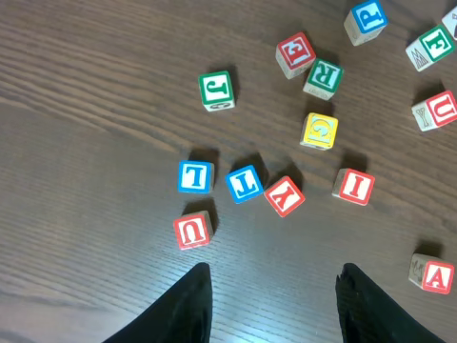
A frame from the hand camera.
[INFO] the blue block located at [244, 182] left/right of gripper: left
[INFO] the cube located at [353, 185] forward distance from tips along the tool axis (inches): 7.9
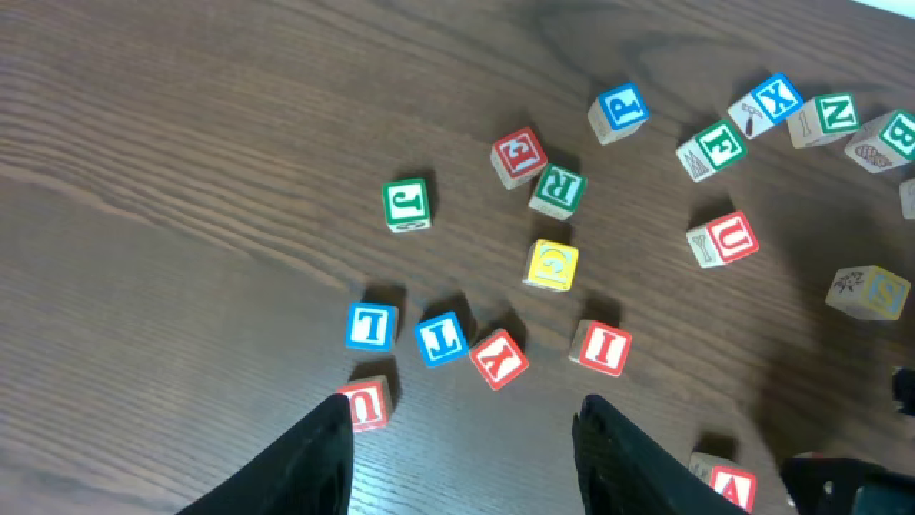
[INFO] the yellow block located at [551, 258] left/right of gripper: right
[INFO] the cube located at [868, 292] forward distance from tips along the tool axis (inches): 8.2
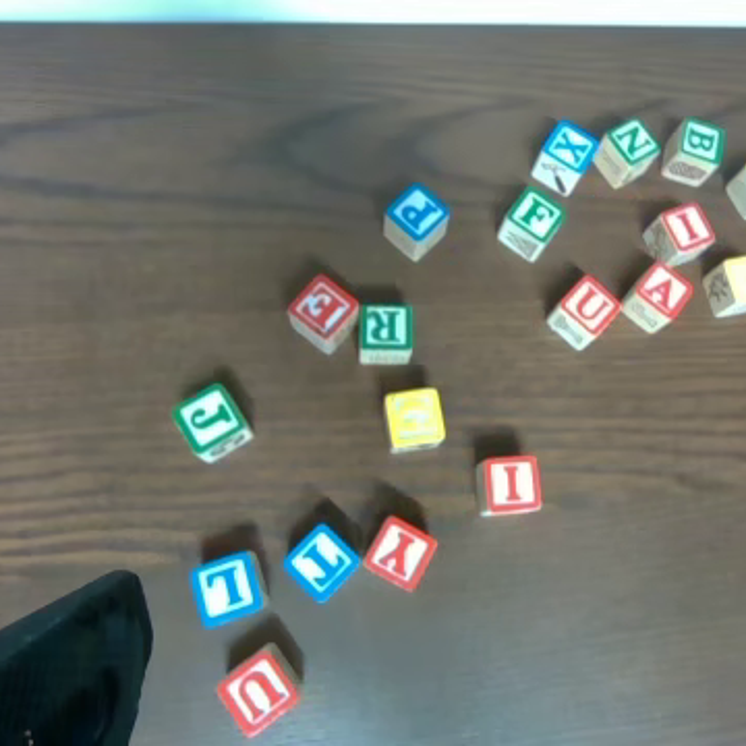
[INFO] the green block located at [703, 135] left/right of gripper: right
[INFO] the yellow block located at [413, 411] forward distance from tips along the tool axis (inches): 10.3
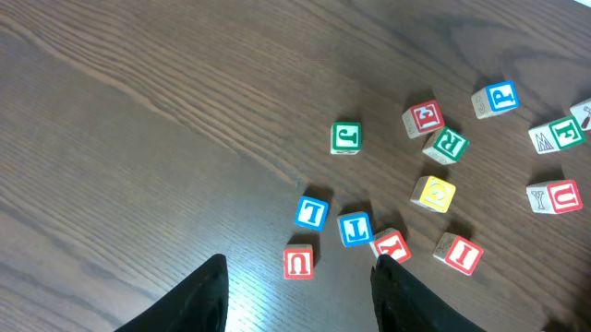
[INFO] the cube located at [458, 253] left/right of gripper: right
[INFO] the cube located at [458, 253] forward distance from tips along the tool axis (inches): 6.4
